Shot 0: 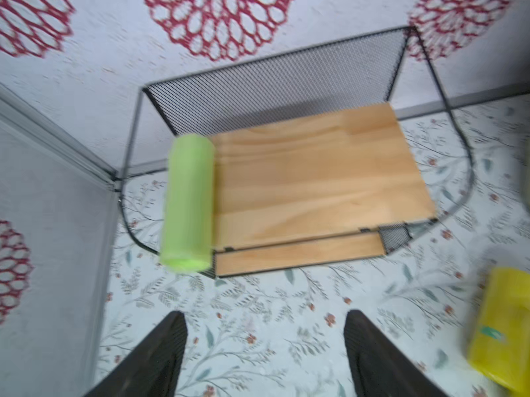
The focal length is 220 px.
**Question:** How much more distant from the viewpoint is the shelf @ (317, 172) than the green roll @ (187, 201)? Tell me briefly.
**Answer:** 43 mm behind.

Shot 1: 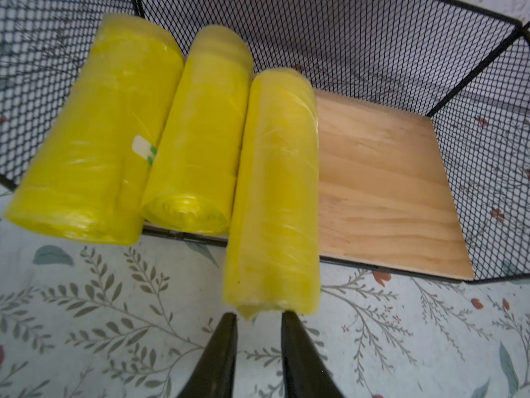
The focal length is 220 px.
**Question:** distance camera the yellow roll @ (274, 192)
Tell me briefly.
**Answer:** Close to 106 mm.

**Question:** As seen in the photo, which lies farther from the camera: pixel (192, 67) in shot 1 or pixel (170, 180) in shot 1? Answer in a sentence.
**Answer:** Pixel (192, 67) in shot 1 is the farther one.

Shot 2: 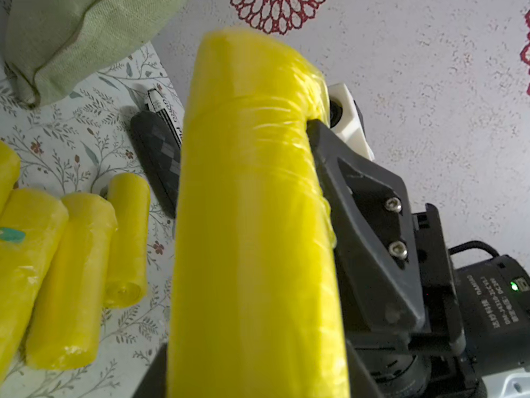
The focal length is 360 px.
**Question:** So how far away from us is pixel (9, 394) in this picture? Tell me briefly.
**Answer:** About 262 mm from the camera.

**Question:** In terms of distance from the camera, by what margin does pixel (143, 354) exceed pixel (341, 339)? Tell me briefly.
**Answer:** Around 299 mm, I think.

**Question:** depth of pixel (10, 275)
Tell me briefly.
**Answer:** Around 245 mm.

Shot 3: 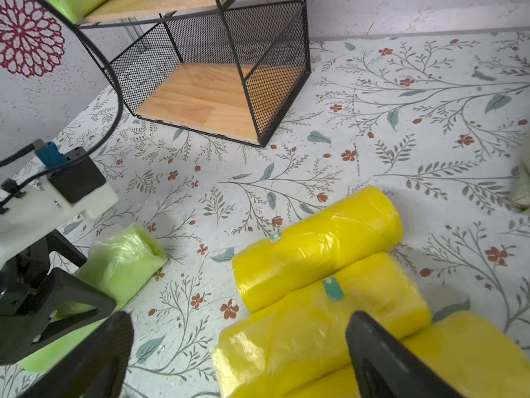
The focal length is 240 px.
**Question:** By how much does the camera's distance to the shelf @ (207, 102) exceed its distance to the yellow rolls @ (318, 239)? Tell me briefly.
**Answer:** 202 mm farther.

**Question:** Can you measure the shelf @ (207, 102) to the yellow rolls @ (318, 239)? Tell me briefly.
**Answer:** Somewhere around 307 mm.

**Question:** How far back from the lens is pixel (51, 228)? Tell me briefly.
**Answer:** Maybe 156 mm.

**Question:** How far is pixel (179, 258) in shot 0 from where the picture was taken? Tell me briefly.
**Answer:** Roughly 195 mm from the viewpoint.

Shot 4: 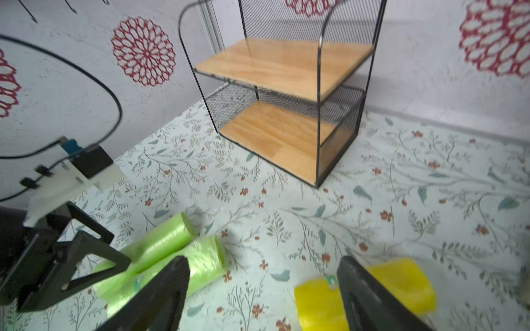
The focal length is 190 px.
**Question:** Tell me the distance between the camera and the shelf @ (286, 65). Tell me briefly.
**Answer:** Close to 292 mm.

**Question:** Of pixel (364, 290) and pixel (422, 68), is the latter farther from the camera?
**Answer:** Yes.

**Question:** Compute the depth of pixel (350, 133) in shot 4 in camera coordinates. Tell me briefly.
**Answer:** Approximately 394 mm.

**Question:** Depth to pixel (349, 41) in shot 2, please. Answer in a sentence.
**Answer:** Its depth is about 648 mm.

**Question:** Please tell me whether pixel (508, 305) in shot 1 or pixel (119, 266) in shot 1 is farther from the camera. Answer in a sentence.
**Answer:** Pixel (508, 305) in shot 1 is more distant.

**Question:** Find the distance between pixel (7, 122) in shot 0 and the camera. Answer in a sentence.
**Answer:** It's about 375 mm away.

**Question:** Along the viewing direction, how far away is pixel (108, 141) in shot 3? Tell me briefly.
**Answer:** Roughly 437 mm from the viewpoint.

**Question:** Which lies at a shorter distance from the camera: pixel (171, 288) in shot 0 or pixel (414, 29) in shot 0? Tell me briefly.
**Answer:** Closer: pixel (414, 29) in shot 0

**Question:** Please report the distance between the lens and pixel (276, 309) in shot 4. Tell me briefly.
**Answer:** About 234 mm.

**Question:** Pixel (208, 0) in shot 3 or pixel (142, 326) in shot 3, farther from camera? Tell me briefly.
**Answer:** Looks like pixel (142, 326) in shot 3.

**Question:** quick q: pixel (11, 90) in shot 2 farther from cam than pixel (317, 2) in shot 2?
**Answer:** No.

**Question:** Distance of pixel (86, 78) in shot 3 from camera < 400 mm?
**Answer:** No.

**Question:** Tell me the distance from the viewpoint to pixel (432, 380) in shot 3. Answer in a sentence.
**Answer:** That's 68 mm.

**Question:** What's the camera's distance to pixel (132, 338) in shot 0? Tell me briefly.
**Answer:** 386 mm from the camera.

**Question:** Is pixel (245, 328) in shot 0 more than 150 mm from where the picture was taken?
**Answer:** Yes.

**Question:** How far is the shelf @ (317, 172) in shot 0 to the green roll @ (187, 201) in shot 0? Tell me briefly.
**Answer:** 143 mm

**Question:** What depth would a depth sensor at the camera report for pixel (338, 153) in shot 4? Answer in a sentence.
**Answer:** It's roughly 368 mm from the lens.

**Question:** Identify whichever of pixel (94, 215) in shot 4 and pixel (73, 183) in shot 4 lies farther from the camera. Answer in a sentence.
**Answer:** It would be pixel (94, 215) in shot 4.

